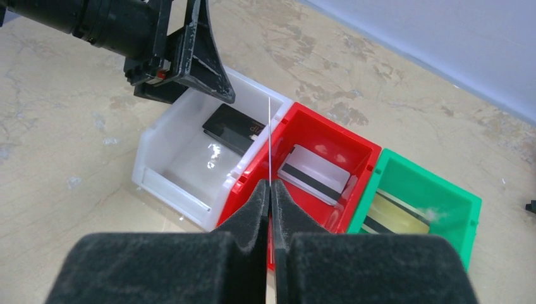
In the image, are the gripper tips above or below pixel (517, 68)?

below

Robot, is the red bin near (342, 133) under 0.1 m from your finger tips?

no

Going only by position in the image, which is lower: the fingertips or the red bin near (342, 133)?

the fingertips

